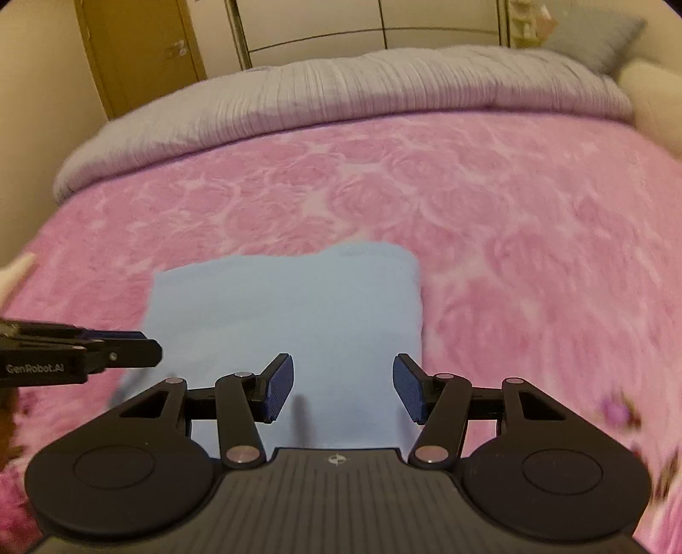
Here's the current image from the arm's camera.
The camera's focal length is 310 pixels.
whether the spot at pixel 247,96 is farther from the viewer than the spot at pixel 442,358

yes

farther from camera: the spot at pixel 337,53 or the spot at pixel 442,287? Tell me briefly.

The spot at pixel 337,53 lies farther out.

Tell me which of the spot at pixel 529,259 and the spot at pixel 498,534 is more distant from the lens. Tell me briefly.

The spot at pixel 529,259 is farther.

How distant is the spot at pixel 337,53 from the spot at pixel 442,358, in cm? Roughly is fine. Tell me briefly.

About 174 cm, straight-line.

